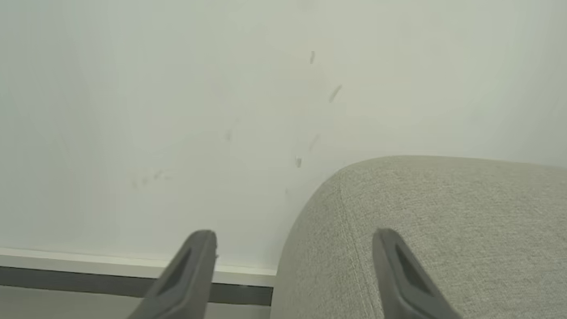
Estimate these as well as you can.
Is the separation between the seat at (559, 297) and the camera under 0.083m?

no

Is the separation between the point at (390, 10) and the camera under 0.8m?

yes

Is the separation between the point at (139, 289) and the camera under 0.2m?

no

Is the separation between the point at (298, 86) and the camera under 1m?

yes

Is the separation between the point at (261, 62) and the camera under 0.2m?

no

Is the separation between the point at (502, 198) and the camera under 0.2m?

no

